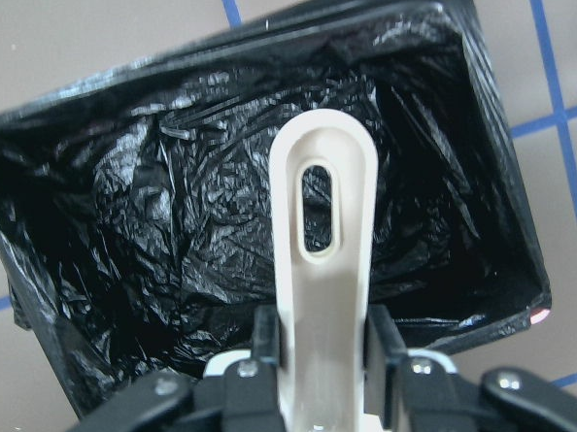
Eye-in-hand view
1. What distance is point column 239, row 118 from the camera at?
The camera is 315 millimetres from point column 239, row 118.
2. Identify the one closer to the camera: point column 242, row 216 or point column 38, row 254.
Point column 38, row 254, it seems.
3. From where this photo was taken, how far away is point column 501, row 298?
273 millimetres from the camera.
